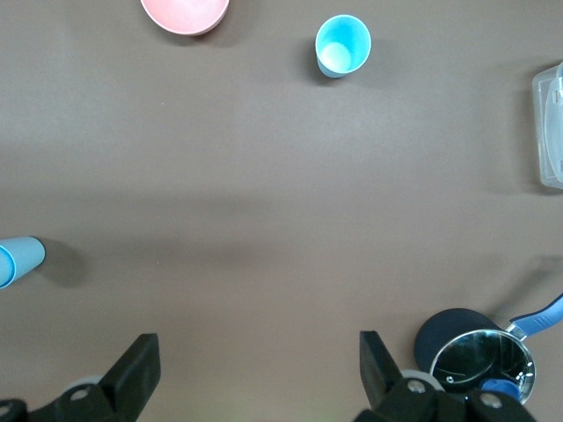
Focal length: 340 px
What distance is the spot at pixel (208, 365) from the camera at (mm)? around 654mm
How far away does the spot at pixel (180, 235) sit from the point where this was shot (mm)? around 612mm
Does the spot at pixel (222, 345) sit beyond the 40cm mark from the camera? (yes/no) yes
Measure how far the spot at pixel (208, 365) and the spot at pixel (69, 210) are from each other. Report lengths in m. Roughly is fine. around 0.39m
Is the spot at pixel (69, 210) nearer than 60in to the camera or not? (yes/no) yes
